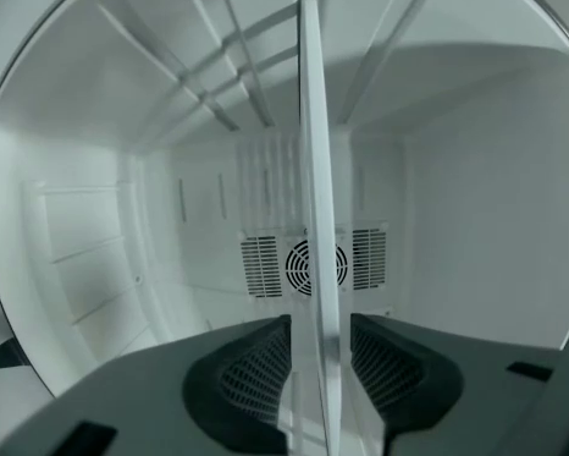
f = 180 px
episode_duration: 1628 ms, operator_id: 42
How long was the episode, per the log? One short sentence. The episode lasted 1628 ms.
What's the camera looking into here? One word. Fridge
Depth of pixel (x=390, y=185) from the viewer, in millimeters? 212
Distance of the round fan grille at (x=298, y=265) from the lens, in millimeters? 237
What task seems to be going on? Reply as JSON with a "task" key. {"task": "reaching a gripper into an empty white compartment"}
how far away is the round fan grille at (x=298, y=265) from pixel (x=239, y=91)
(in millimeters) 199
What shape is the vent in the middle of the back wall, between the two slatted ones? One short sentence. It's round, with curved slots arranged in rings.
